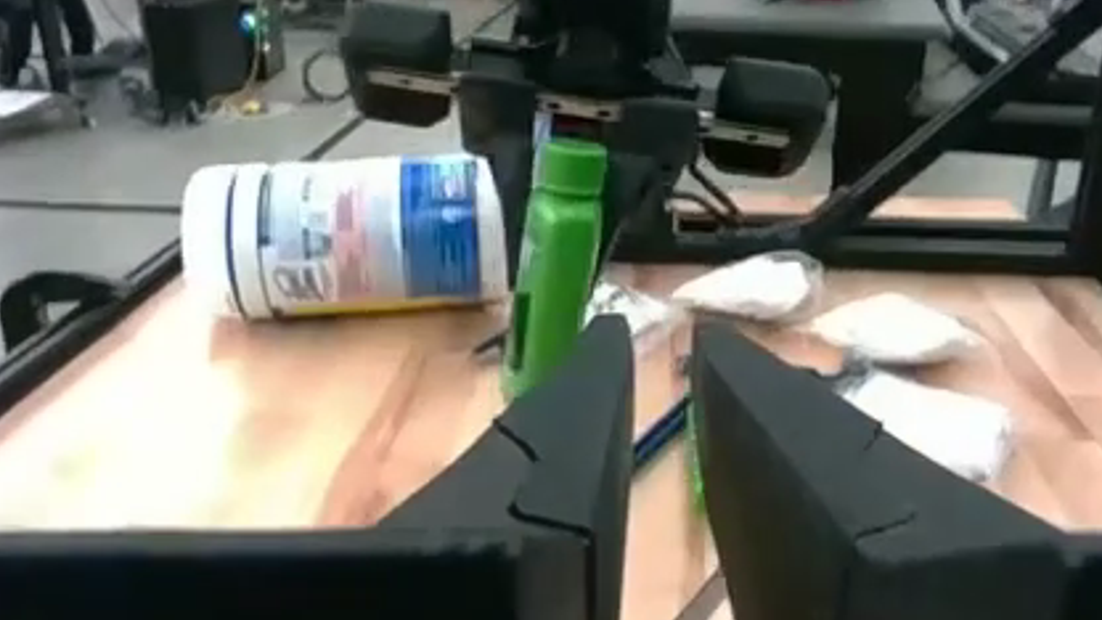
Question: Quick check: how far is the blue label at (438, 181) from the round cap at (573, 157)? (Unit: centimetres) Number only.
Answer: 31.2

Question: In the real world, how wide is the blue label at (438, 181)? (Unit: centimetres) Number only.
Answer: 5.1

Question: How long is the blue label at (438, 181) physically? (Unit: centimetres) Number only.
Answer: 9.2

Question: How much distance separates the camera from the round cap at (573, 157)? (Unit: centimetres) Number only.
Answer: 28.7

Question: Distance of the blue label at (438, 181) from the lens? (Unit: centimetres) Number only.
Answer: 58.4

Question: How far away from the viewer does the green bottle at (562, 213) sit? (Unit: centimetres) Number only.
Answer: 28.6

